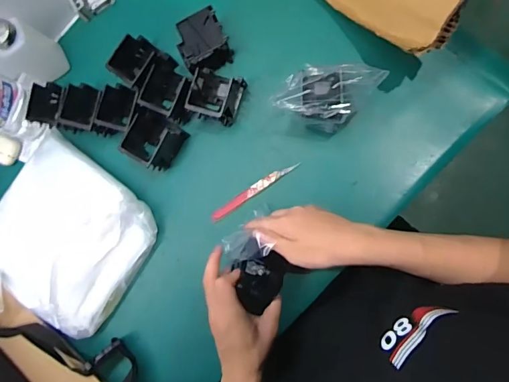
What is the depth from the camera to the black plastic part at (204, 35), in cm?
61.5
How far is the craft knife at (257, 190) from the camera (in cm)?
60.6
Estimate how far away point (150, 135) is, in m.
0.58
